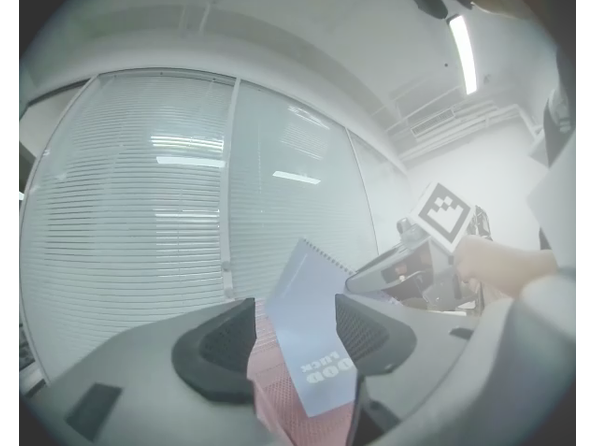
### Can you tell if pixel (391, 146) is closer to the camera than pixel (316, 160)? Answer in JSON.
{"answer": false}

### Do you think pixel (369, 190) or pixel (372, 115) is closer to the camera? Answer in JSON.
{"answer": "pixel (369, 190)"}

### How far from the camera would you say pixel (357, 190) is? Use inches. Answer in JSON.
{"answer_in": 41.3}

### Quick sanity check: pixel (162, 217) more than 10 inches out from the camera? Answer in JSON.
{"answer": true}

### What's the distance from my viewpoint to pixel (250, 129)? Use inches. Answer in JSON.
{"answer_in": 25.2}

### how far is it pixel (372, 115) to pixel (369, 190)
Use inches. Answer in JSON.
{"answer_in": 70.8}

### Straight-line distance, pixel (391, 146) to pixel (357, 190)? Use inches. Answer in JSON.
{"answer_in": 77.7}

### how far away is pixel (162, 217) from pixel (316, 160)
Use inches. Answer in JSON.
{"answer_in": 33.7}

